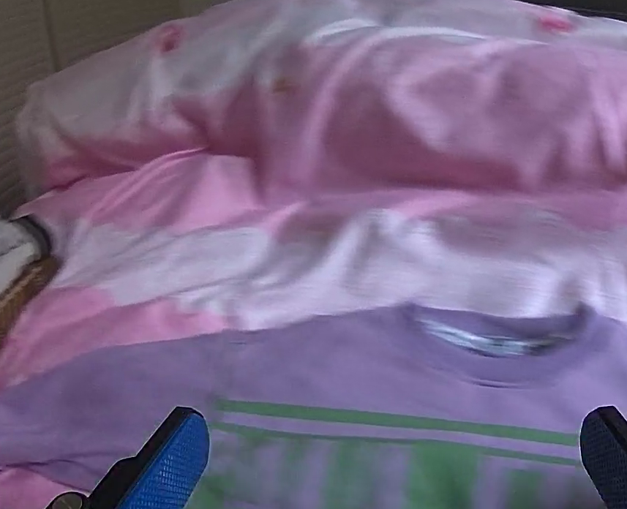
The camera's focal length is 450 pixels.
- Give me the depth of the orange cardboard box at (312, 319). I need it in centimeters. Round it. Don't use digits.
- orange cardboard box not found
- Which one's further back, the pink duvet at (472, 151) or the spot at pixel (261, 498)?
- the pink duvet at (472, 151)
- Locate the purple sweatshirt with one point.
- (399, 422)
